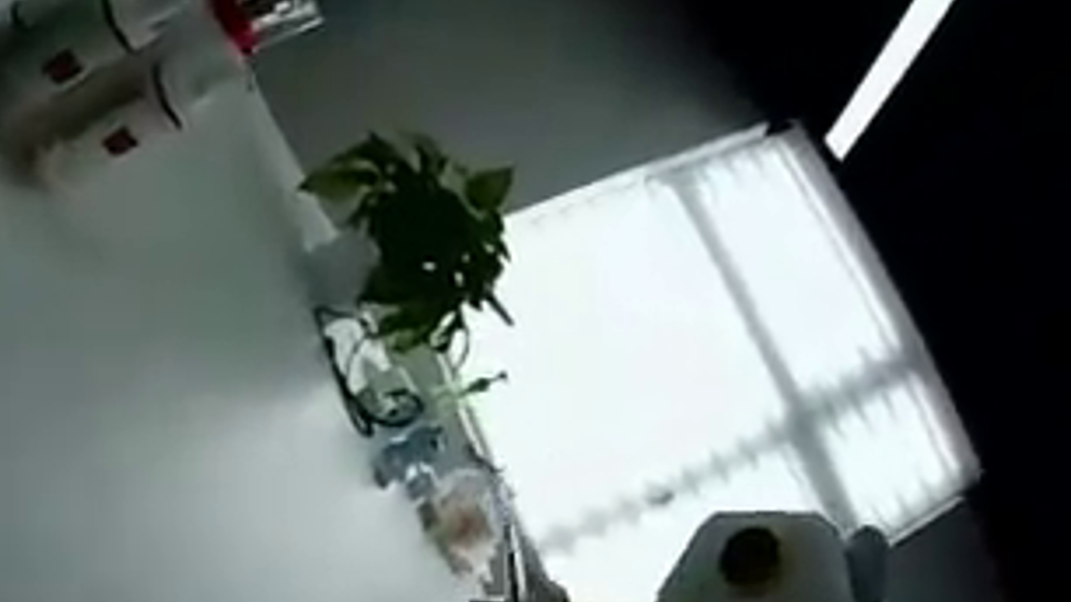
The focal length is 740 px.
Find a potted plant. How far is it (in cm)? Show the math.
Location: (425, 211)
Endpoints: (387, 137), (467, 308)
Size in the image = √((467 − 387)² + (308 − 137)²) = 189 px
Real size ≈ 32.3 cm
Depth = focal length × real size ÷ size in the image = 740 × 32.3 ÷ 189 = 126.5 cm
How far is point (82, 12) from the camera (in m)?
0.253
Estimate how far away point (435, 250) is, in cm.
118.0
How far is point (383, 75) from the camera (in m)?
2.786
